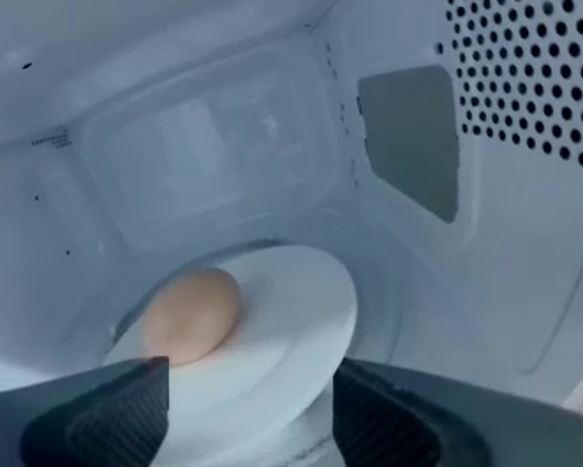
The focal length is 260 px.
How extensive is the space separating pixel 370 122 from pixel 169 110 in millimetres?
201

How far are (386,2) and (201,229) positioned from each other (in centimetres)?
28.5

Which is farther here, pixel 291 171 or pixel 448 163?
pixel 291 171

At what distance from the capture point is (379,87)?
158 mm

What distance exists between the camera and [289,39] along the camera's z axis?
0.767 ft

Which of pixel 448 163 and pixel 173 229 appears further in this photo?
pixel 173 229

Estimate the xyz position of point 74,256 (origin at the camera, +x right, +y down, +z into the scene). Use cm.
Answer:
(-23.4, 2.6, 23.1)

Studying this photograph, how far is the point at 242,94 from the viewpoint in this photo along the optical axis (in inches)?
9.97

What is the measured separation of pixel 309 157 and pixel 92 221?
26.8 centimetres

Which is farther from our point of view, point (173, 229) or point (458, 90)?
point (173, 229)

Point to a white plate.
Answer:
(282, 333)

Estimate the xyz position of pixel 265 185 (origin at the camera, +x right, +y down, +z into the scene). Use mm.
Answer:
(-30, -55, 304)

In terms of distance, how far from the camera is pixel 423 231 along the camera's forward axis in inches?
6.28

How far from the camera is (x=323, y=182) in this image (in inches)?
12.06

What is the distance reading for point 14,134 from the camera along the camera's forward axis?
6.17 inches

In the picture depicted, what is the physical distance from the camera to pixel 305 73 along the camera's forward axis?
0.252 meters

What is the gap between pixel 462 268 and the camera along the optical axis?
12.7 cm

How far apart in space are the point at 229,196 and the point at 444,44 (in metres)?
0.257
